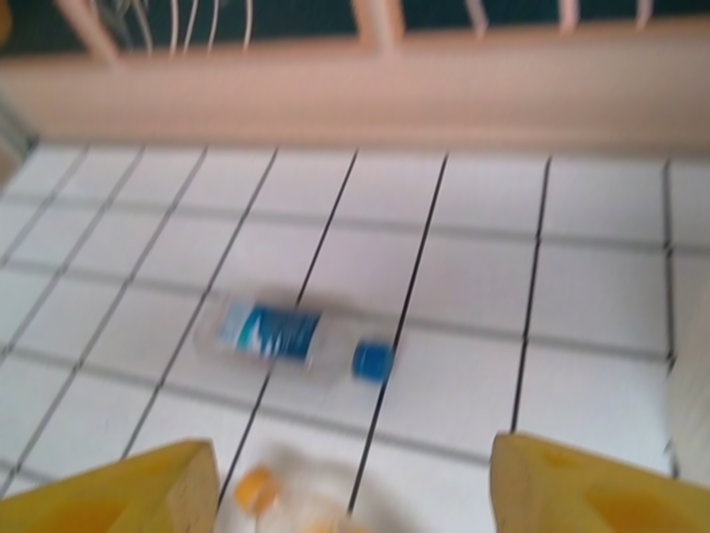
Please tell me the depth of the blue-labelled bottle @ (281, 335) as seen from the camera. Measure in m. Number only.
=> 0.398
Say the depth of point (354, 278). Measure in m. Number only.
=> 0.483
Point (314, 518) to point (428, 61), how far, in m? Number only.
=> 0.412
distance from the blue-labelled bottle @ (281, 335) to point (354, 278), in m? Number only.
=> 0.110
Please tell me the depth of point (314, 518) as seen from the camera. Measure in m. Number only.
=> 0.323
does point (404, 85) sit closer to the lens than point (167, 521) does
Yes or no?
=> no
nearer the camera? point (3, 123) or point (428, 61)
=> point (428, 61)
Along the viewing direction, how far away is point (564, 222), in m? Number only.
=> 0.466
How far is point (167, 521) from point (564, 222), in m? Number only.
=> 0.454
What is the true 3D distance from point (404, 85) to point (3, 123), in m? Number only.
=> 0.619
